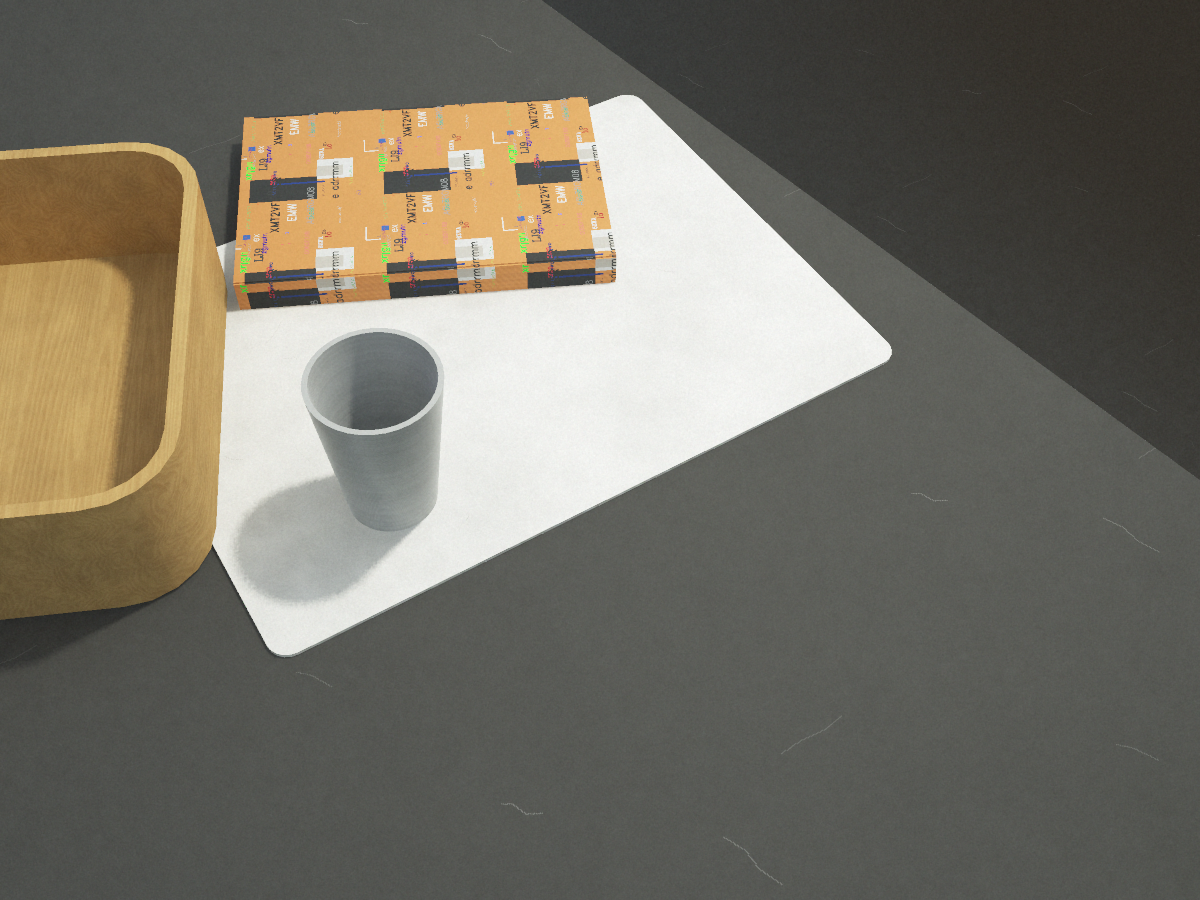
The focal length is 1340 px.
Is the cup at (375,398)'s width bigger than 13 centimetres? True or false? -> False.
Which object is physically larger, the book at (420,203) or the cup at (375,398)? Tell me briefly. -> The bigger one is the book.
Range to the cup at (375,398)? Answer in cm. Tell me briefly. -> The cup at (375,398) sits about 70.2 centimetres away.
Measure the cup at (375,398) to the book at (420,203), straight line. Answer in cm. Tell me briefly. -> I get 18.6 centimetres.
